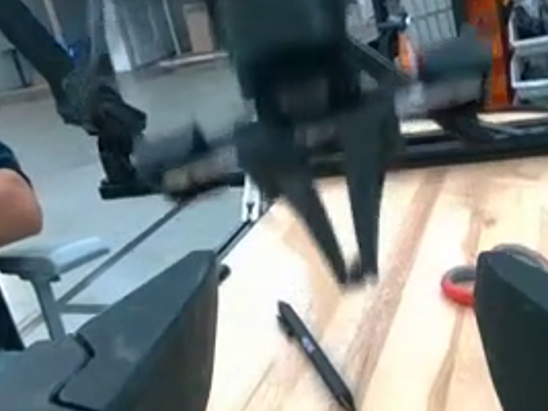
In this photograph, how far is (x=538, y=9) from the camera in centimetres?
220.1

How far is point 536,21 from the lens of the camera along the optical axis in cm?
221.8

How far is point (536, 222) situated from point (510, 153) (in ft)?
0.517

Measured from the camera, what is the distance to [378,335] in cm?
44.4

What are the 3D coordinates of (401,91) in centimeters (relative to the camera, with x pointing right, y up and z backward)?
(6.2, 5.6, -31.8)

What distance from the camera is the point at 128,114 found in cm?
85.3

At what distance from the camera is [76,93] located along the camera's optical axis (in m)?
0.798

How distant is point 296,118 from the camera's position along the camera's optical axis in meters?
0.319

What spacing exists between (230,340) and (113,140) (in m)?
0.456

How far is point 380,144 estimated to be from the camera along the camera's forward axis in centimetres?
31.6

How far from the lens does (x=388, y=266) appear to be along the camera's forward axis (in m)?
0.527

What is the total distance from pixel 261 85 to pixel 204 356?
0.232 metres

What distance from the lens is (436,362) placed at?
40.2cm

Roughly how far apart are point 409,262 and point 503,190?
148mm

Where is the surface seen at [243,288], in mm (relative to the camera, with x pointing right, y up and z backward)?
(-25, -68, -555)

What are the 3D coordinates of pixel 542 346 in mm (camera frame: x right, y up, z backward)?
(33, -17, -82)

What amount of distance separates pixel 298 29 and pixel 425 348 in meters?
0.226
